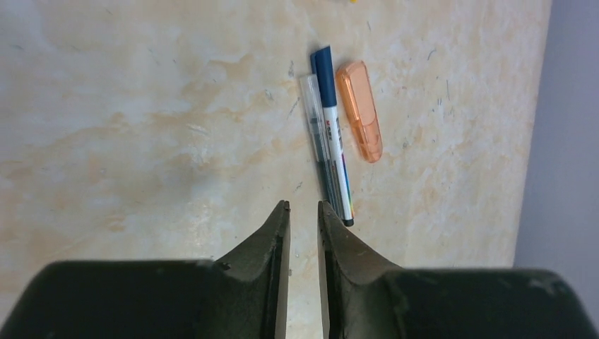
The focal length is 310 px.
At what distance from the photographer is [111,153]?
5.71 inches

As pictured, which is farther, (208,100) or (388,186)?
(388,186)

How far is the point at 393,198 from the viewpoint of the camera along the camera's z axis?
30.6cm

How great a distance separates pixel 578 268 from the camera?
1.958 ft

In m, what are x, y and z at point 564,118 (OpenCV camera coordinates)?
(0.521, -0.103, 0.605)

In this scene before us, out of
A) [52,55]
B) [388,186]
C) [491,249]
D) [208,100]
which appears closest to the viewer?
[52,55]

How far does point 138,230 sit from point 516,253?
0.78 metres

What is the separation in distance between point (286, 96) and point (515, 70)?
1.522ft

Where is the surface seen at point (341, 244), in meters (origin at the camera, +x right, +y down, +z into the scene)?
(0.011, 0.022, 0.091)

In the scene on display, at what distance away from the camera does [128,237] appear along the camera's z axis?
154mm

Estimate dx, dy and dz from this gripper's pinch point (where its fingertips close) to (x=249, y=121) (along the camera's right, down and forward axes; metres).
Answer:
(-0.034, -0.049, 0.041)

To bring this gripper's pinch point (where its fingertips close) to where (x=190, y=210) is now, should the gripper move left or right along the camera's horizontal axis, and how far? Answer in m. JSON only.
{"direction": "left", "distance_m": 0.065}

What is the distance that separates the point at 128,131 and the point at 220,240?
81 millimetres

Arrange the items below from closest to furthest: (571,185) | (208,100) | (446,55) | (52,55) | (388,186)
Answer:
(52,55), (208,100), (388,186), (446,55), (571,185)

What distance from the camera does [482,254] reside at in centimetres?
49.7

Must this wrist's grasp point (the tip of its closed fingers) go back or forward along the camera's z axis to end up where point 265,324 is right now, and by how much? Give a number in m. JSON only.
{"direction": "back", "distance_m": 0.087}

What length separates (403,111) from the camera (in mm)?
297

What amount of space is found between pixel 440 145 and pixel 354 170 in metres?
0.15

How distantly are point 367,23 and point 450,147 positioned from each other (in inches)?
7.88

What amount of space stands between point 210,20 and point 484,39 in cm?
37.8

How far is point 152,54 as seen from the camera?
150 mm

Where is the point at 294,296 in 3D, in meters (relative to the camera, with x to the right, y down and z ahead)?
(-0.007, 0.098, 0.235)

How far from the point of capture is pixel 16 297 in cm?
12.9

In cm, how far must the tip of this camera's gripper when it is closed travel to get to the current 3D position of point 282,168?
6.7

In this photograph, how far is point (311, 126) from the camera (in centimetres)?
22.2

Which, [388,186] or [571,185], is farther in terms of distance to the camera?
[571,185]

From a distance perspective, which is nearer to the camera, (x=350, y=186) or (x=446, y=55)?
(x=350, y=186)
